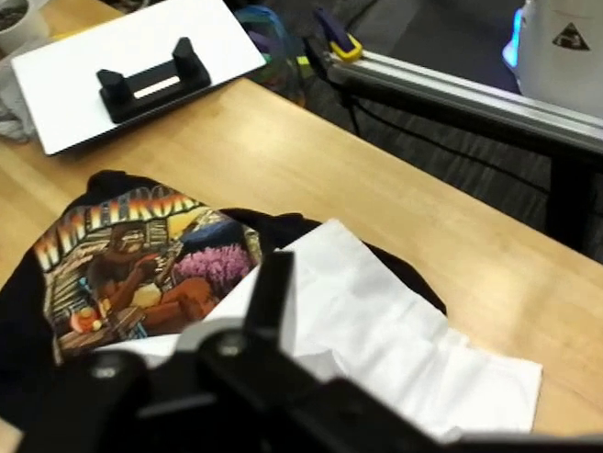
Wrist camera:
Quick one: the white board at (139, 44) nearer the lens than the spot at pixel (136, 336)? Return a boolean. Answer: false
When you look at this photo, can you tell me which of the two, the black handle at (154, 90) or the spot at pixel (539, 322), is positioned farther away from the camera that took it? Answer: The black handle at (154, 90).
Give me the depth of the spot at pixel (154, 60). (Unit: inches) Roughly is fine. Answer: That's 35 inches.
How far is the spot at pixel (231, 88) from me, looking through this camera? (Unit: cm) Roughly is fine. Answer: 88 centimetres.
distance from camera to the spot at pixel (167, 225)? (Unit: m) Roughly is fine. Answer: It's roughly 0.72 metres from the lens.
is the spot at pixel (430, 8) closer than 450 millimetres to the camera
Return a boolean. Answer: false
